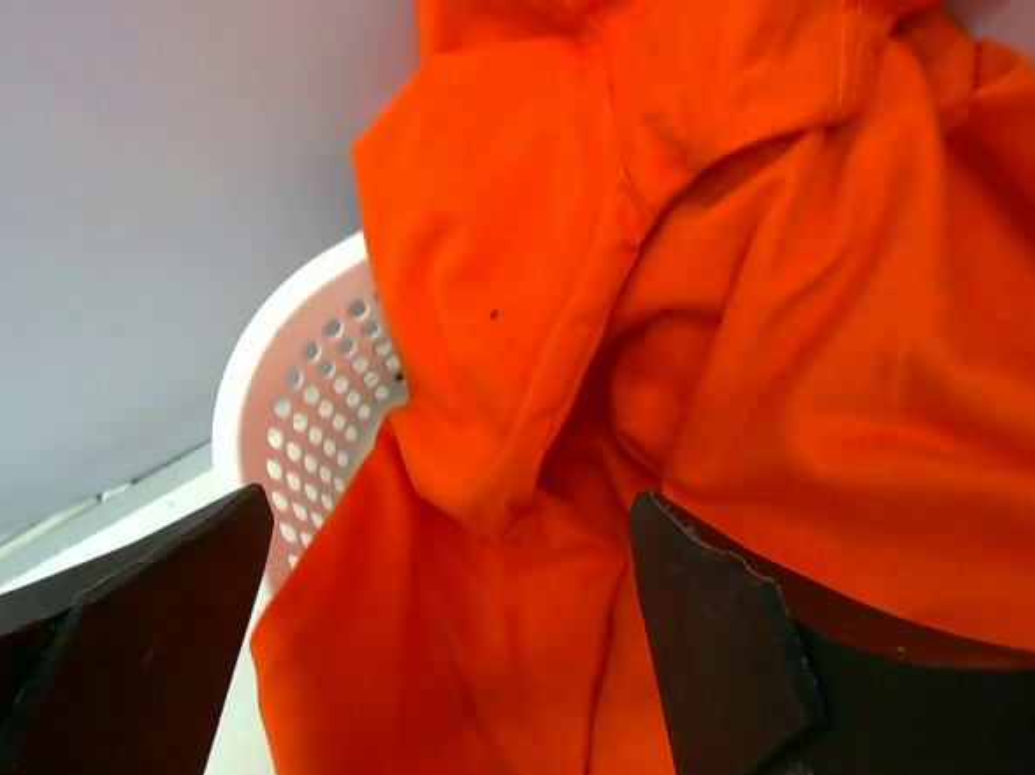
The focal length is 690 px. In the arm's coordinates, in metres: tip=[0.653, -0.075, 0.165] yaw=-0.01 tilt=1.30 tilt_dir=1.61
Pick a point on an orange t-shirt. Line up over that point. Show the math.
Orange t-shirt: at (705, 317)
Where the gripper would land: (501, 587)
Offset right in the image: about 0.062 m
Offset up in the image: about 0.053 m
Image right, in the arm's axes = (cos(yaw), sin(yaw)) = (cos(-0.01), sin(-0.01)) = (1.000, -0.010)
Image up, in the arm's axes = (-sin(yaw), cos(yaw)) = (0.010, 1.000)
Move = offset right * image right + offset up * image up = 0.062 * (1.000, -0.010) + 0.053 * (0.010, 1.000) = (0.063, 0.052) m
New position = tip + move = (0.653, -0.075) + (0.063, 0.052) = (0.716, -0.023) m
Distance to move = sqrt(0.063^2 + 0.052^2) = 0.082 m
Lined up already (within 0.02 m)? 0.082 >= 0.02, so no
